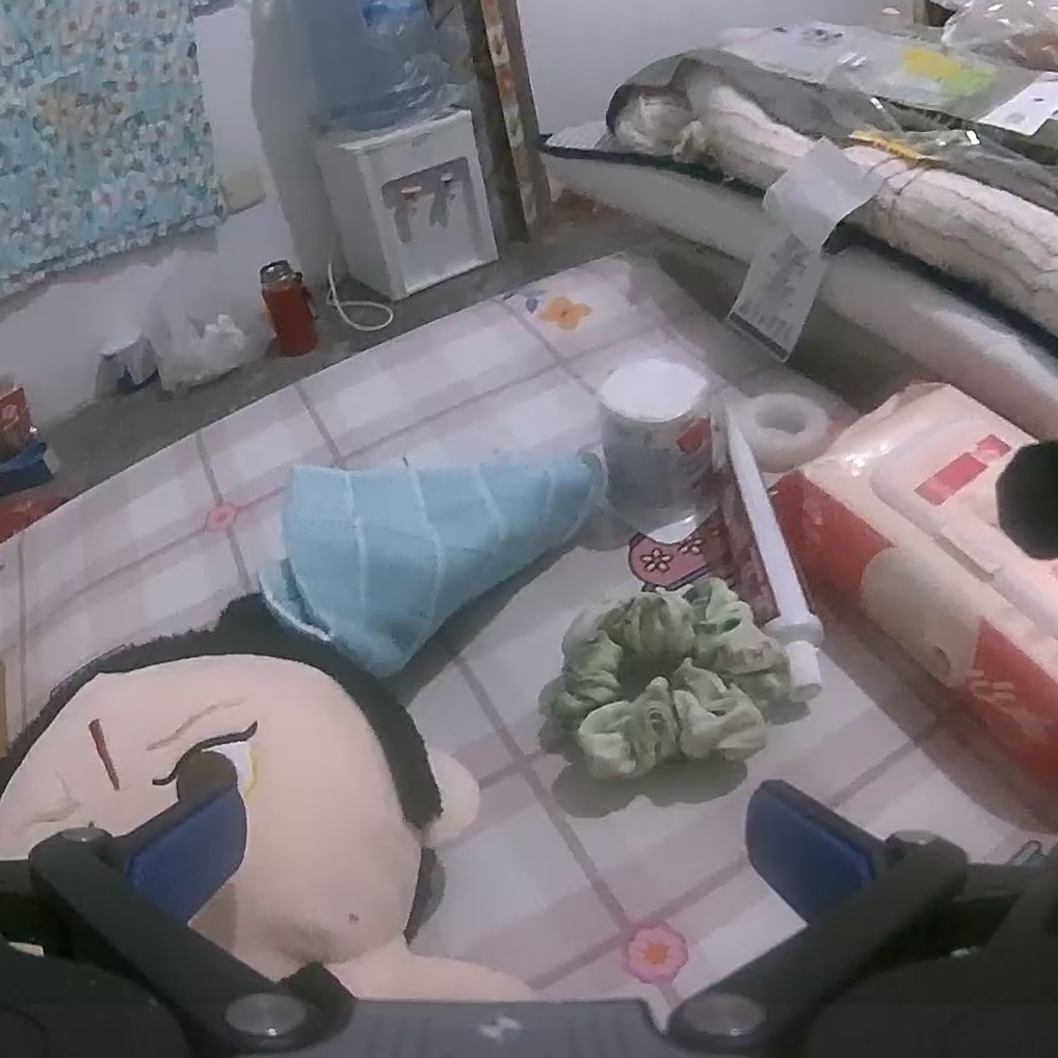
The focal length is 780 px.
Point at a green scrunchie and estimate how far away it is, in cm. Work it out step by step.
Pixel: (665, 675)
Edges: (547, 699), (785, 659)
Apparent size = sqrt((785 - 547)^2 + (699 - 659)^2) = 241 px
Real size: about 8.6 cm
Distance = focal length * real size / apparent size = 780 * 8.6 / 241 = 27.8 cm
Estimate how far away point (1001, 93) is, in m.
0.367
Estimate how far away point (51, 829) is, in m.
0.176
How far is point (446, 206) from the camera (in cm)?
145.2
